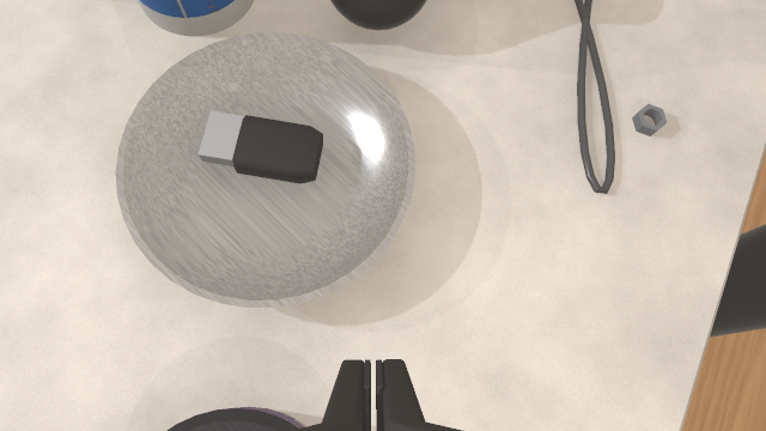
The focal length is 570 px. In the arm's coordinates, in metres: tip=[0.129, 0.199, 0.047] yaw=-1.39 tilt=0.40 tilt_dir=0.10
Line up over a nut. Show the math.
Nut: pixel (654, 115)
Where the gripper would land: (363, 397)
Error right in the picture ≈ 0.144 m
Error up in the picture ≈ 0.132 m
Picture right, in the arm's axes = (cos(yaw), sin(yaw)) = (cos(-1.39), sin(-1.39)) = (0.180, -0.984)
Picture up, in the arm's axes = (-sin(yaw), cos(yaw)) = (0.984, 0.180)
Move = error right × picture right + error up × picture up = 0.144 × (0.180, -0.984) + 0.132 × (0.984, 0.180) = (0.156, -0.118) m
Goal = tip + move = (0.129, 0.199) + (0.156, -0.118) = (0.285, 0.081) m
Distance to move = √(0.156² + (-0.118)²) = 0.196 m
Lined up already (within 0.02 m)? 0.196 ≥ 0.02, so no
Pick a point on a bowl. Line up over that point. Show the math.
Bowl: pixel (255, 217)
Where the gripper would land: (363, 397)
Error right in the picture ≈ -0.049 m
Error up in the picture ≈ 0.078 m
Picture right, in the arm's axes = (cos(yaw), sin(yaw)) = (cos(-1.39), sin(-1.39)) = (0.180, -0.984)
Picture up, in the arm's axes = (-sin(yaw), cos(yaw)) = (0.984, 0.180)
Move = error right × picture right + error up × picture up = -0.049 × (0.180, -0.984) + 0.078 × (0.984, 0.180) = (0.068, 0.062) m
Goal = tip + move = (0.129, 0.199) + (0.068, 0.062) = (0.197, 0.261) m
Distance to move = √(0.068² + 0.062²) = 0.092 m
Lined up already (within 0.02 m)? 0.092 ≥ 0.02, so no
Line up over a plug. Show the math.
Plug: pixel (262, 146)
Where the gripper would land: (363, 397)
Error right in the picture ≈ -0.045 m
Error up in the picture ≈ 0.105 m
Picture right, in the arm's axes = (cos(yaw), sin(yaw)) = (cos(-1.39), sin(-1.39)) = (0.180, -0.984)
Picture up, in the arm's axes = (-sin(yaw), cos(yaw)) = (0.984, 0.180)
Move = error right × picture right + error up × picture up = -0.045 × (0.180, -0.984) + 0.105 × (0.984, 0.180) = (0.095, 0.063) m
Goal = tip + move = (0.129, 0.199) + (0.095, 0.063) = (0.224, 0.262) m
Distance to move = √(0.095² + 0.063²) = 0.114 m
Lined up already (within 0.02 m)? 0.114 ≥ 0.02, so no
